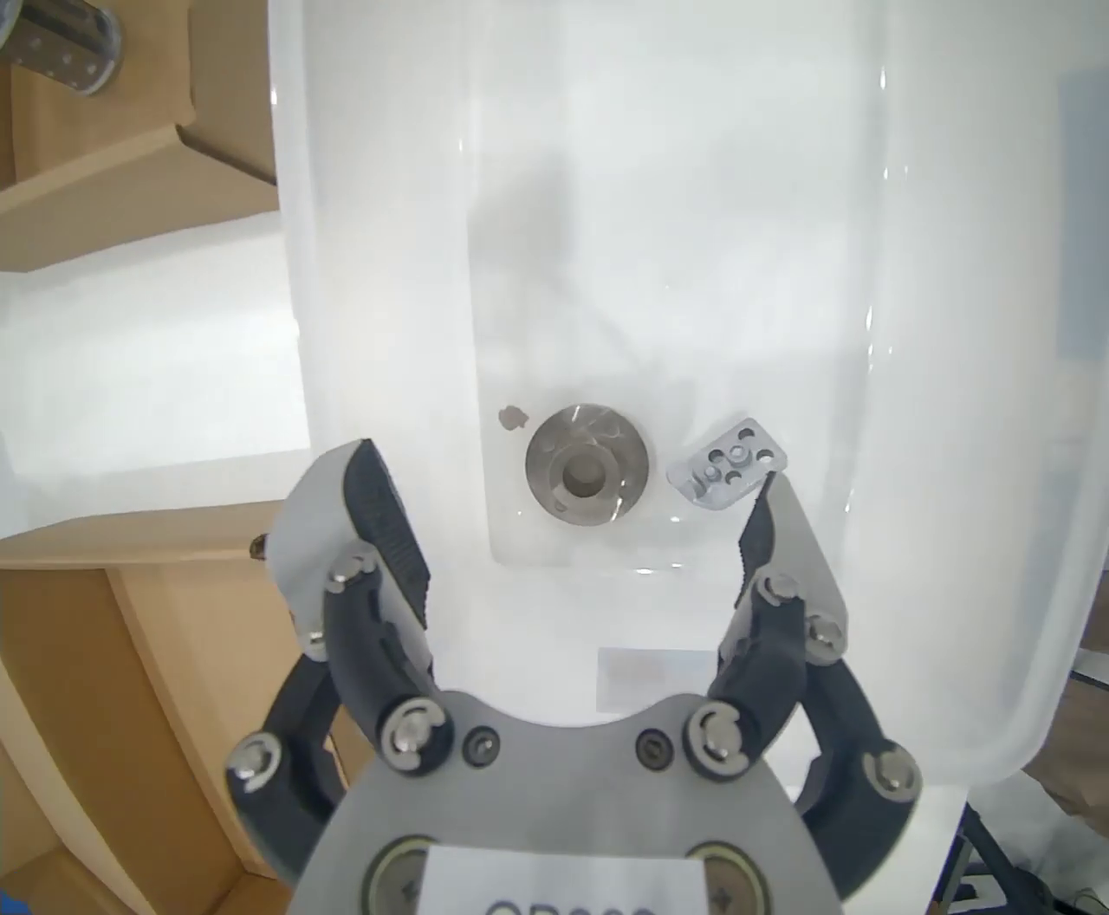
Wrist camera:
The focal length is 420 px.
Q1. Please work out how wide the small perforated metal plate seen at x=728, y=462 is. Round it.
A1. Maybe 3 centimeters.

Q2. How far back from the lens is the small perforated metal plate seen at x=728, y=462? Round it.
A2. The camera is 18 centimeters from the small perforated metal plate seen at x=728, y=462.

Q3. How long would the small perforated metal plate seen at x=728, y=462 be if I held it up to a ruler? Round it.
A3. Around 4 centimeters long.

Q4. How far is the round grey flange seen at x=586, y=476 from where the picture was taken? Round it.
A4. About 19 centimeters.

